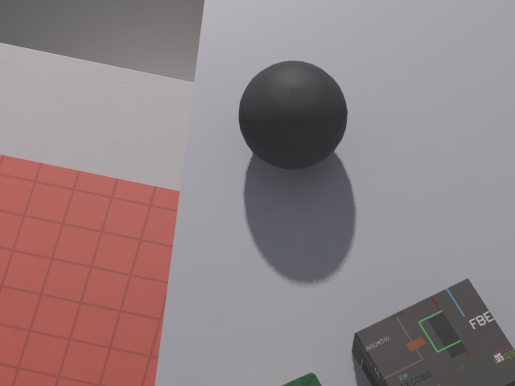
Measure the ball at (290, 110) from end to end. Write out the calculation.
Real size ≈ 6.6 cm
Endpoints: (268, 66), (317, 164)
Apparent size = sqrt((317 - 268)^2 + (164 - 66)^2) = 110 px
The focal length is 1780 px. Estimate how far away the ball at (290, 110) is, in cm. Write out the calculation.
Depth = focal length * real size / apparent size = 1780 * 6.6 / 110 = 106.8 cm
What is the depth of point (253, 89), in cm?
107.3
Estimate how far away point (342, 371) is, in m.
1.047
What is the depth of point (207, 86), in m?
1.139
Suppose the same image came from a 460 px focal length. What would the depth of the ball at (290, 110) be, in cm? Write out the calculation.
Depth = focal length * real size / apparent size = 460 * 6.6 / 110 = 27.6 cm
